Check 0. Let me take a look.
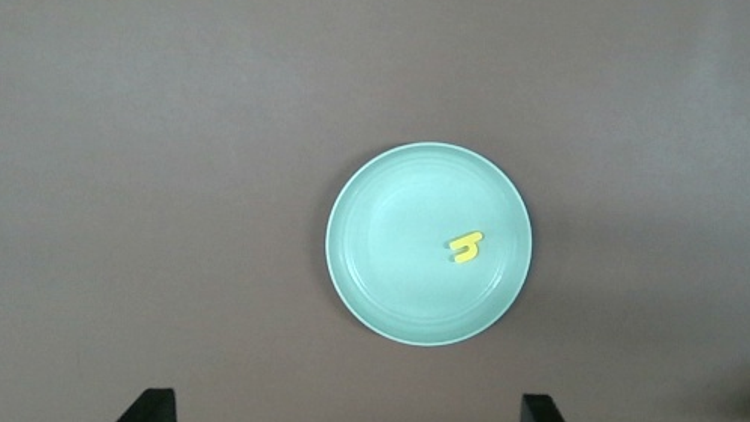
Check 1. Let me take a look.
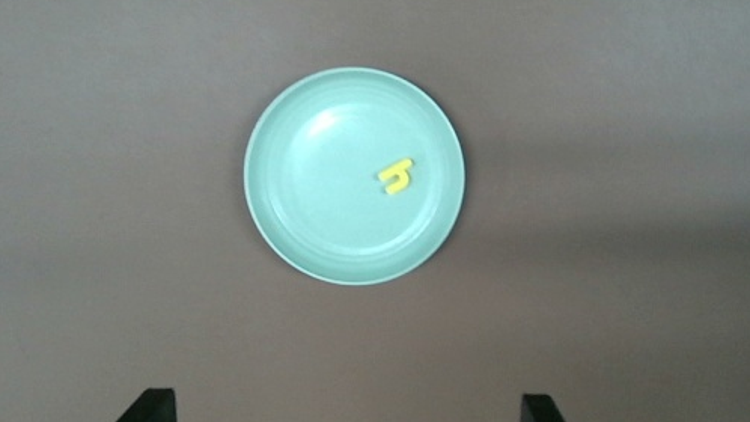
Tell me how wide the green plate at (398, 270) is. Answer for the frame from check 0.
about 20.1 centimeters

